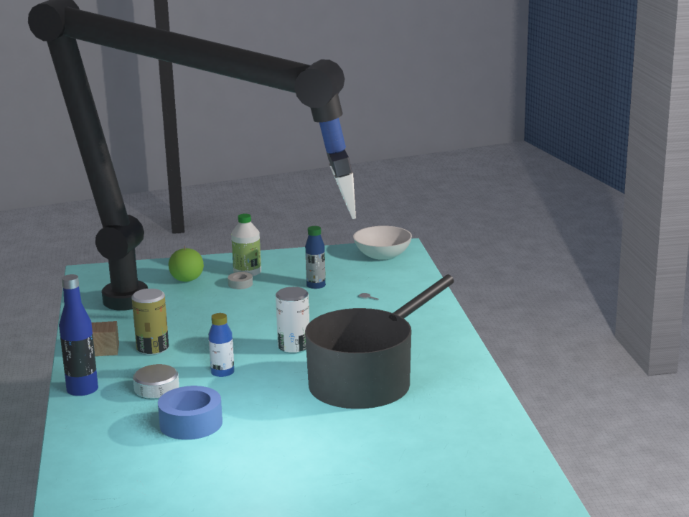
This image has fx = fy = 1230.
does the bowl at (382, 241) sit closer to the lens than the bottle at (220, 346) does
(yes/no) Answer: no
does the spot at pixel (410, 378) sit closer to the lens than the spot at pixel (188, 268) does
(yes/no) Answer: yes
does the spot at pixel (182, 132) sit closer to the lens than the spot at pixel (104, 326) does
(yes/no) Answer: no
